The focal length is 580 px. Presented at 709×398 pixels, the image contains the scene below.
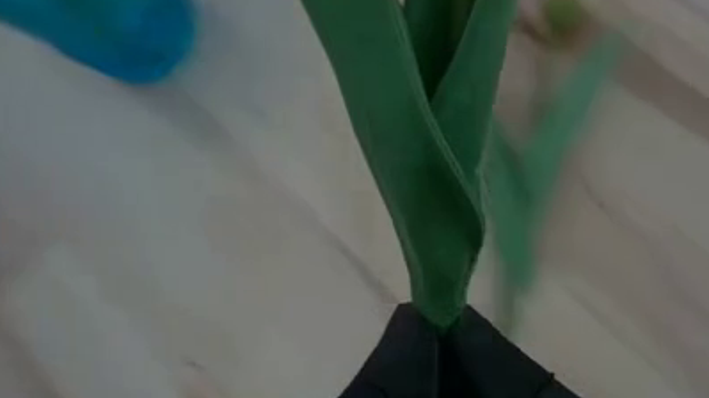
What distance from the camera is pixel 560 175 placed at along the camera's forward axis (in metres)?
0.220

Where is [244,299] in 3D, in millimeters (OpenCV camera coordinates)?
(-45, 42, 240)

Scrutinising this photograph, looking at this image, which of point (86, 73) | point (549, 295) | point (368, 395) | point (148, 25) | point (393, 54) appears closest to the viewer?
point (368, 395)

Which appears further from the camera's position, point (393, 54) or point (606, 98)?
point (606, 98)

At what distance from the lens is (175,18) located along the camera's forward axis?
0.259 m

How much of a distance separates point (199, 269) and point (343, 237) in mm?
65

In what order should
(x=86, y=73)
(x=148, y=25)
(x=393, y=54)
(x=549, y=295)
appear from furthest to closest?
(x=86, y=73)
(x=148, y=25)
(x=549, y=295)
(x=393, y=54)

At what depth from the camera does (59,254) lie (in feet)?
0.881

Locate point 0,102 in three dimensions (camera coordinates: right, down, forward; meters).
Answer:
(-0.177, -0.048, 0.298)

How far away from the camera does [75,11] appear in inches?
8.83

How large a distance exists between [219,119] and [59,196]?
86 mm

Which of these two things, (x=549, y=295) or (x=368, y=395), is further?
(x=549, y=295)

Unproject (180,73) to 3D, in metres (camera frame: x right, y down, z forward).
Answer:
(-0.080, -0.058, 0.275)

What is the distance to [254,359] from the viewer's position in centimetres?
23.3

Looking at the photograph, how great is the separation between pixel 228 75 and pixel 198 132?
0.097 ft

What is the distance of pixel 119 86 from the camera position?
0.926ft

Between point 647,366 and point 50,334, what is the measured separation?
248 millimetres

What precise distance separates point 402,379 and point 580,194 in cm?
16.7

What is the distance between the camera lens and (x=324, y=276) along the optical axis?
9.21 inches

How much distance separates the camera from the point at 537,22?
0.237 metres

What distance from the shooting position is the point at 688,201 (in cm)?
20.5

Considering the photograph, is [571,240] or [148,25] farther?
[148,25]
